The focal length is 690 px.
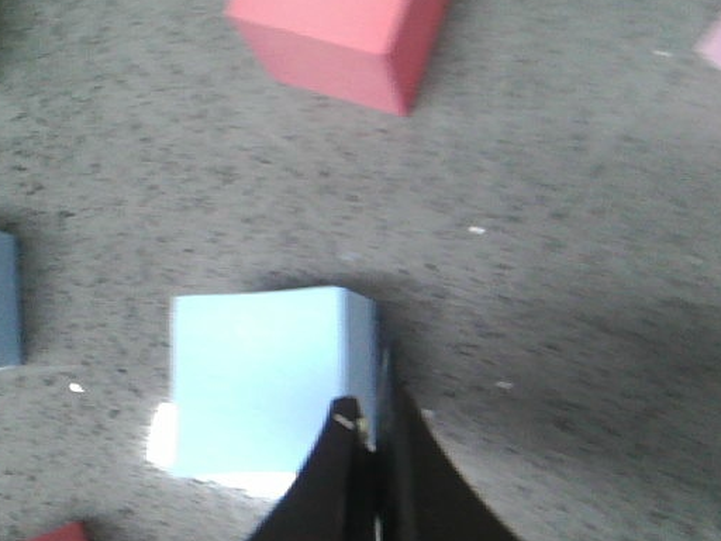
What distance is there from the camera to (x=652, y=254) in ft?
0.871

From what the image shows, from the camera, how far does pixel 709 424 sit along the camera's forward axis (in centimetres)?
25.5

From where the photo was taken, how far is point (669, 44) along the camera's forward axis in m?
0.273

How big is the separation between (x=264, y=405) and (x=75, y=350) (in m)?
0.124

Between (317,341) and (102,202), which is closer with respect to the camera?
(317,341)

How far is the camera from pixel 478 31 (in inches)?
11.34

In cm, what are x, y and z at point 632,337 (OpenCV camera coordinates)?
(10.3, 2.5, 26.3)

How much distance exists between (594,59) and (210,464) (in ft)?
0.691

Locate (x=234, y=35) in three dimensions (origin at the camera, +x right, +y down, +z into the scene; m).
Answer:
(-0.056, -0.104, 0.307)

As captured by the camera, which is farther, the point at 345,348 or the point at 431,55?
the point at 431,55

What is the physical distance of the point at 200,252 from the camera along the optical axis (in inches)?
11.69

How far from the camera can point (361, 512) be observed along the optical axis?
83mm

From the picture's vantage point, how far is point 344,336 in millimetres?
222

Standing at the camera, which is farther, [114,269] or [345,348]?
[114,269]

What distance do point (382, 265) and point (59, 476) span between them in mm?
162

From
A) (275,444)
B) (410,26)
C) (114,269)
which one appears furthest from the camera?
(114,269)

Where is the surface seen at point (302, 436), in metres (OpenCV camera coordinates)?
(-0.018, 0.051, 0.216)

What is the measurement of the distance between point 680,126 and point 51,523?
0.985ft

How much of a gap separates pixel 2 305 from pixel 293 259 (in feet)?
0.414

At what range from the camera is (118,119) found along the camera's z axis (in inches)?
12.27

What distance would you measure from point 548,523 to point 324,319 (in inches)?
4.70

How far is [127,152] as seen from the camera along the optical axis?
309 mm

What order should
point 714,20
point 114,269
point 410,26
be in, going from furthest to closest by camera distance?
point 114,269 > point 714,20 > point 410,26
